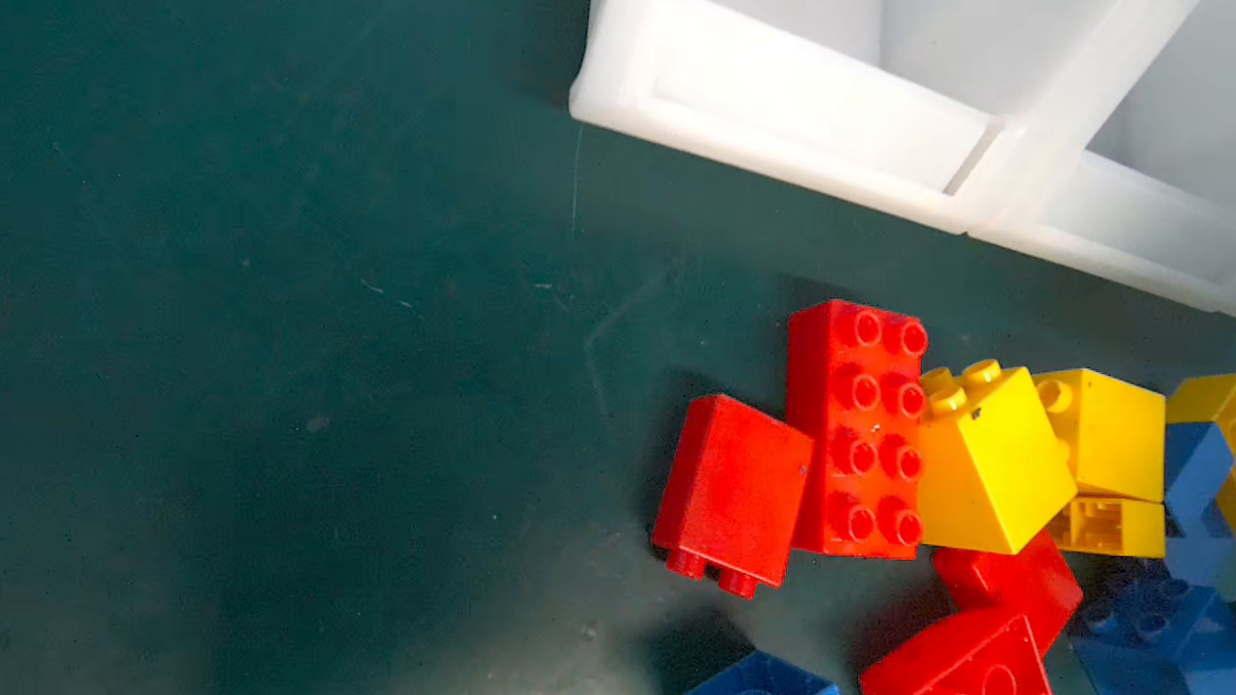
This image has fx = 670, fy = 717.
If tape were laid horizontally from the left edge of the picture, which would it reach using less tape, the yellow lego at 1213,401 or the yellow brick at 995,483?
the yellow brick
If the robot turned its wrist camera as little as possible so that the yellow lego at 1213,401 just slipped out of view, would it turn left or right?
left
